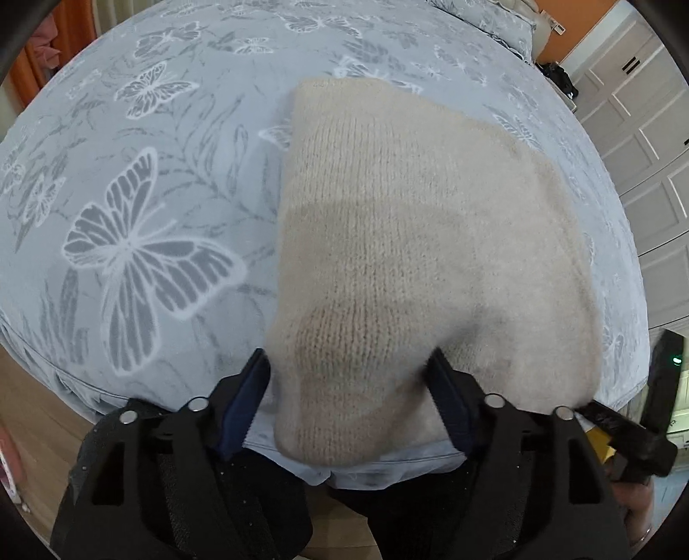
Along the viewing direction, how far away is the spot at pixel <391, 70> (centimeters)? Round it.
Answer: 27 cm
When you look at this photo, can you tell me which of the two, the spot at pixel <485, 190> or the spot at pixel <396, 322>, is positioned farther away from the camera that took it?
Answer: the spot at pixel <485, 190>
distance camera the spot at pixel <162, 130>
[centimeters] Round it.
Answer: 16 cm
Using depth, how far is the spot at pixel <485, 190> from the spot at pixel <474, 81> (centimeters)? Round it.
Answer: 41 cm
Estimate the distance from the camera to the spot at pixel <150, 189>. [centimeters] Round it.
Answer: 15 cm
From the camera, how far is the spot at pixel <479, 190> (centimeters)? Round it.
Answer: 14 cm
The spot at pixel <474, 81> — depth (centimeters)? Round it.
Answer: 35 cm
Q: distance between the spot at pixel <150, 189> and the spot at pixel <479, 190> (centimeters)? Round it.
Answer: 23 cm
